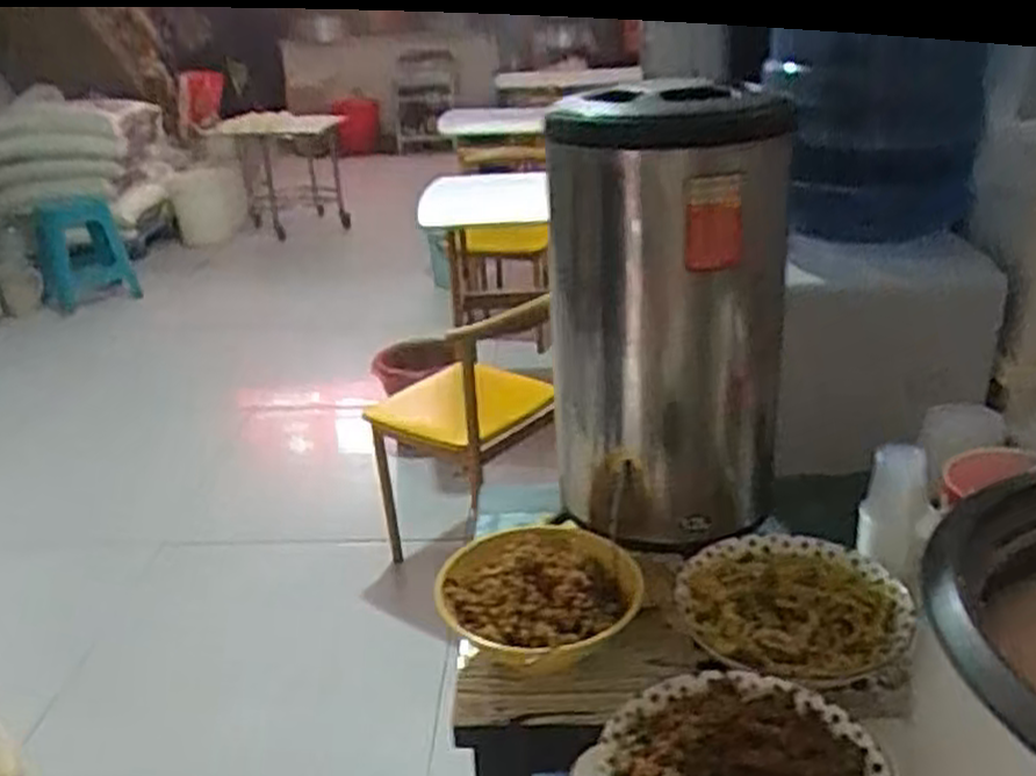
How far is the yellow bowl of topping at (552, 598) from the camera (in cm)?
85.6
